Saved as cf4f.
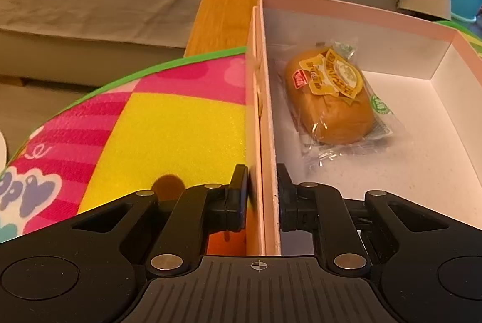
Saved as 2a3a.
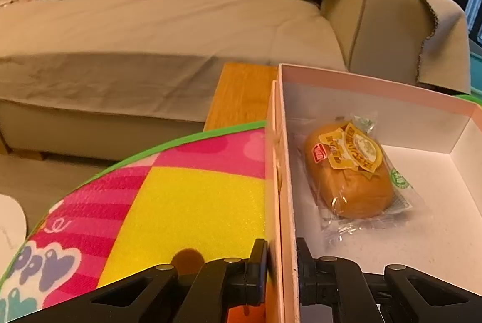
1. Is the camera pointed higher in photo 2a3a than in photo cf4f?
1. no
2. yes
2
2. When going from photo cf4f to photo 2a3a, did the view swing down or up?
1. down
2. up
2
